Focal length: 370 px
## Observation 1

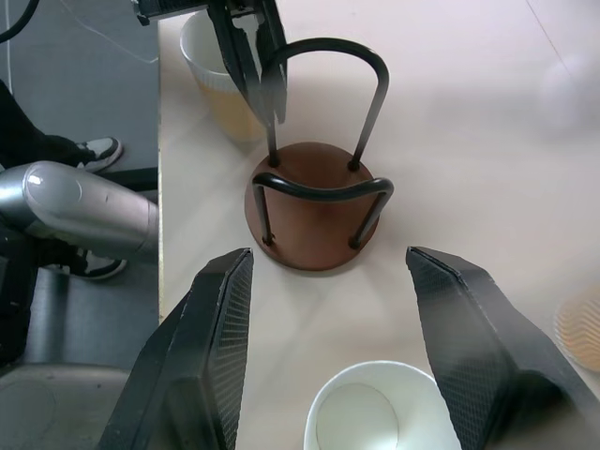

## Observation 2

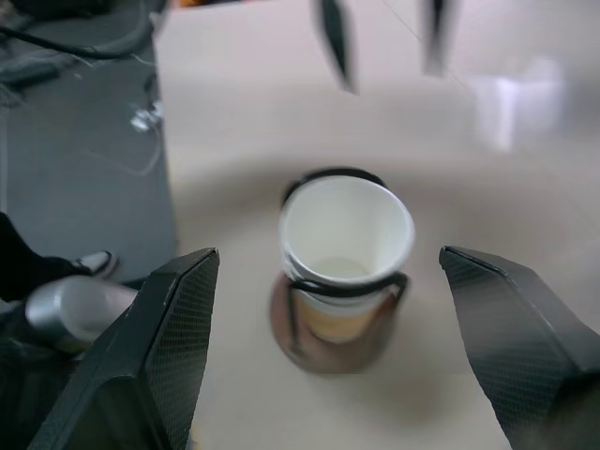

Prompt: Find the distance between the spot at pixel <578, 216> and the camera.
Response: 14.0 inches

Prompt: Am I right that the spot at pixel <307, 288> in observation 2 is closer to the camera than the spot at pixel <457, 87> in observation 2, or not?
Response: yes

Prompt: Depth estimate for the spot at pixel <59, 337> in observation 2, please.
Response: 14.3 inches

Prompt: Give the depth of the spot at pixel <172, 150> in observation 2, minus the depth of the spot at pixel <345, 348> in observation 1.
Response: 7.0 inches

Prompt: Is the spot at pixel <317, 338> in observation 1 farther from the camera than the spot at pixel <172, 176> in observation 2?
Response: no

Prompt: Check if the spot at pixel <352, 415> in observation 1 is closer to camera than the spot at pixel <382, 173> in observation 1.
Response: yes

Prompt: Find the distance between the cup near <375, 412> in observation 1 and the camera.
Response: 9.5 inches

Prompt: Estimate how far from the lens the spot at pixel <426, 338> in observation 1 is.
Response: 3.5 inches

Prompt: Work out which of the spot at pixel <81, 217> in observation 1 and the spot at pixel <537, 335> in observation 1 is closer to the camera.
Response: the spot at pixel <537, 335> in observation 1

